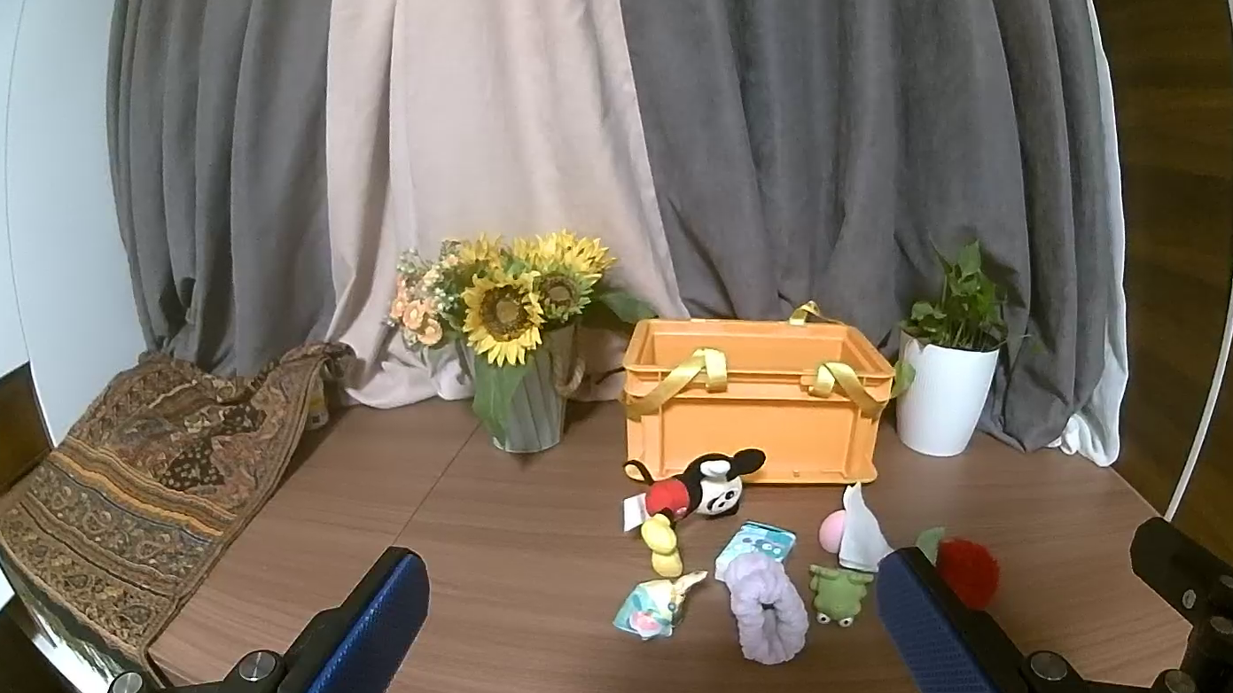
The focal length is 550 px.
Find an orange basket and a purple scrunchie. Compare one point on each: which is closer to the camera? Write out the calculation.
Orange basket: at (753, 406), depth: about 55.9 cm
Purple scrunchie: at (770, 605), depth: about 35.3 cm
Compare the depths: 35.3 < 55.9
Closer: purple scrunchie
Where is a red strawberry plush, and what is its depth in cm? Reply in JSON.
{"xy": [970, 570], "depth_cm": 36.4}
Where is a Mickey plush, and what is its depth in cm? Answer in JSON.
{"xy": [704, 486], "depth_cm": 49.0}
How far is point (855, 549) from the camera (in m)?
0.438
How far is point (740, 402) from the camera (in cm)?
55.7
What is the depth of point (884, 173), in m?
0.599
